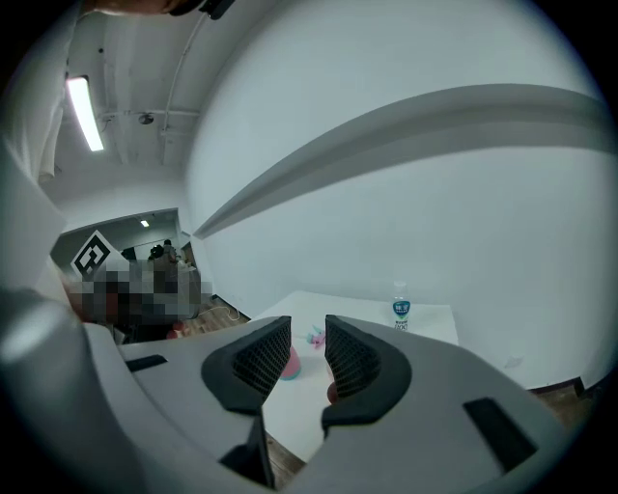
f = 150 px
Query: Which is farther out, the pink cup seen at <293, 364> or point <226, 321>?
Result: Point <226, 321>
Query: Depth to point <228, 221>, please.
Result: 1.55 m
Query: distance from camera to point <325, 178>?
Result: 0.69 m
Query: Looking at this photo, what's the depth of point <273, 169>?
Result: 0.72 m
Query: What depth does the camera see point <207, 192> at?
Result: 1.46 m
